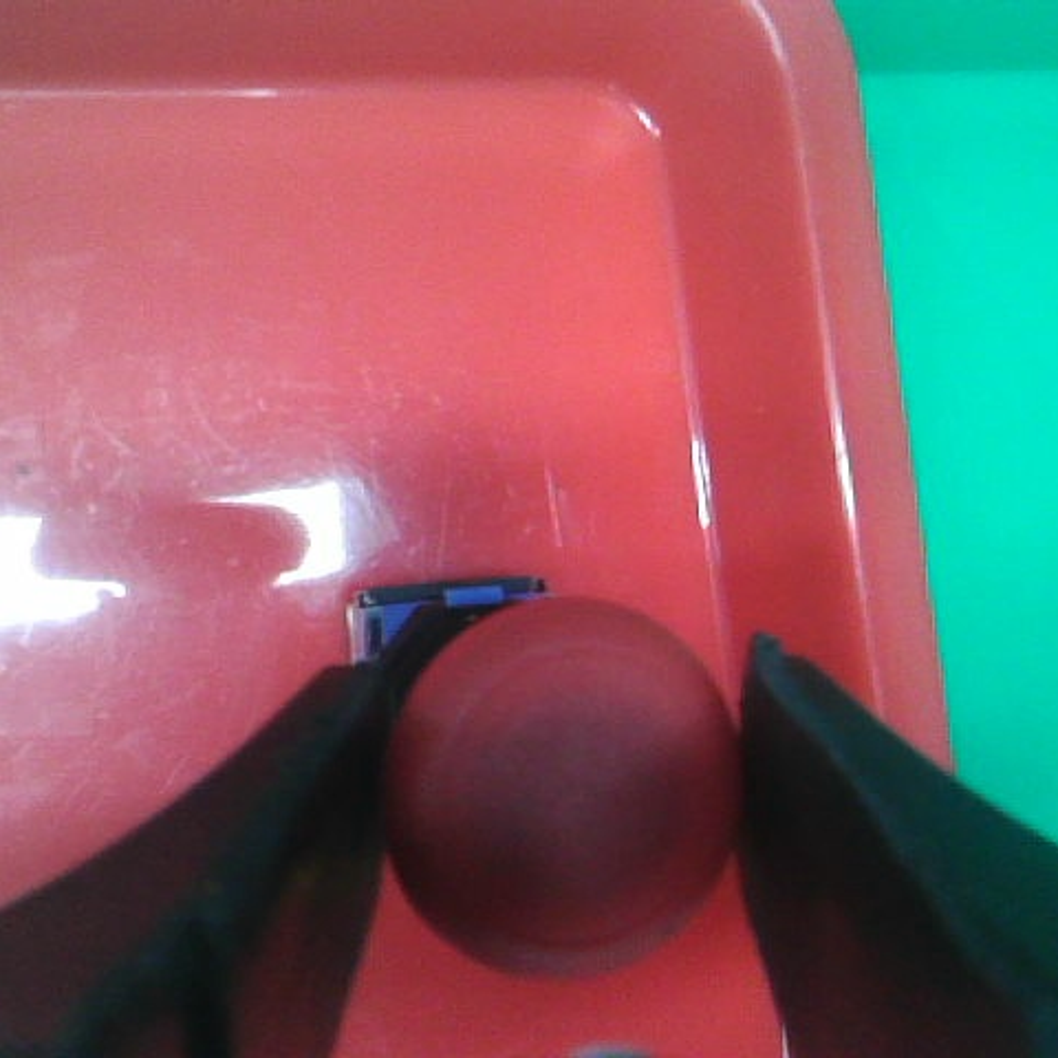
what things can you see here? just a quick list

red ball, red tray, small blue and black object, dark gripper fingers, green surface

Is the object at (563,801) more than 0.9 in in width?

Yep

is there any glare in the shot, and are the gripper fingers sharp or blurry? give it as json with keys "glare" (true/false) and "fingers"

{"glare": true, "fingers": "blurry"}

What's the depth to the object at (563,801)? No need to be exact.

About 4 in.

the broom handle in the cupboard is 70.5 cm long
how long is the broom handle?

70.5 cm

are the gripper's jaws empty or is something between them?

something's between them

